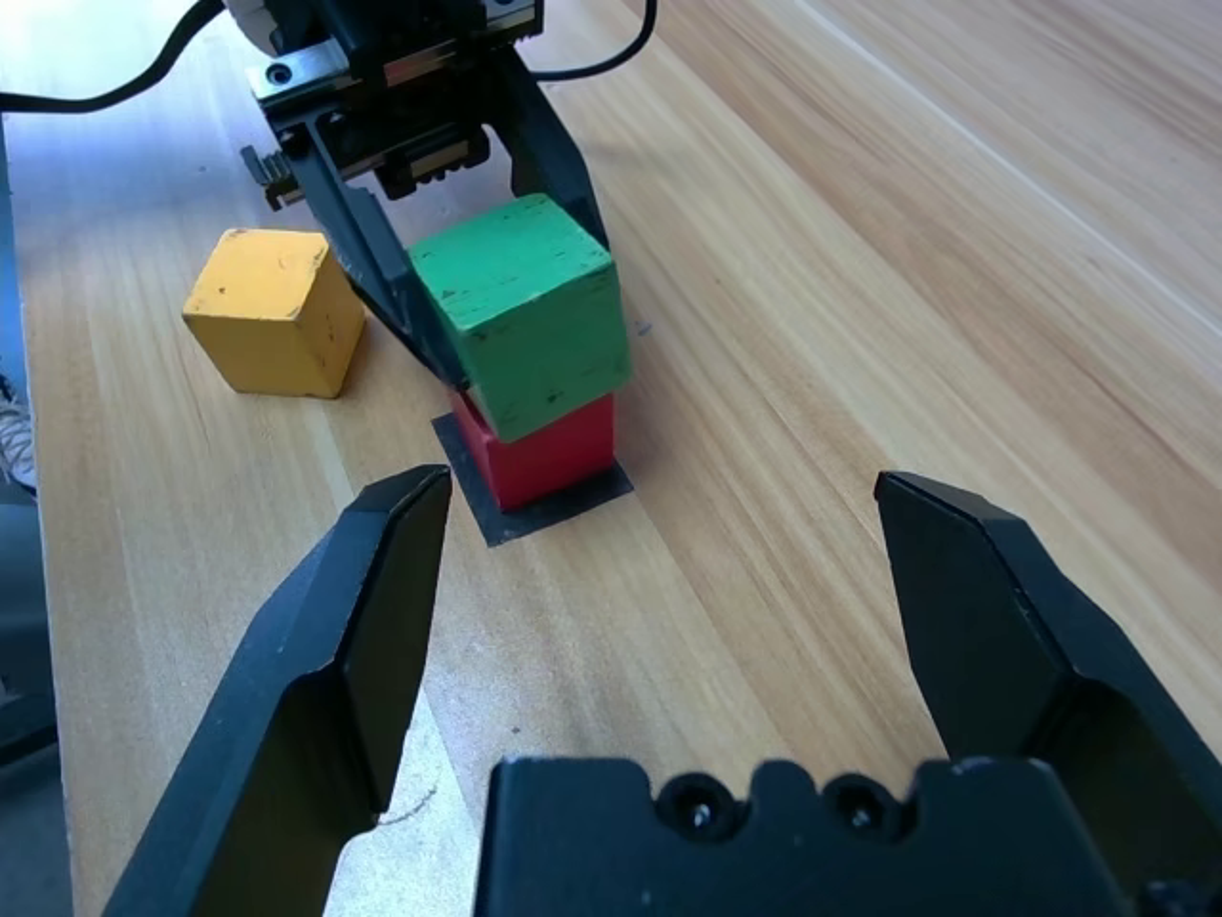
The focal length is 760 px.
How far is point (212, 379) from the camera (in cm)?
26.8
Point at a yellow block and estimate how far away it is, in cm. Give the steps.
Pixel: (273, 310)
Edge pixels: (186, 307), (363, 317)
Size in the image = √((363 - 186)² + (317 - 307)²) = 177 px
True size ≈ 5.9 cm
Depth = focal length × true size / size in the image = 760 × 5.9 / 177 = 25.3 cm
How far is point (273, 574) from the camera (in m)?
0.226
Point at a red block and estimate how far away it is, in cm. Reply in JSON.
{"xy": [524, 469], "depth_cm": 22.3}
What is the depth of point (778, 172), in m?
0.329
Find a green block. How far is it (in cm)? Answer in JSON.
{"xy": [524, 287], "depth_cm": 17.2}
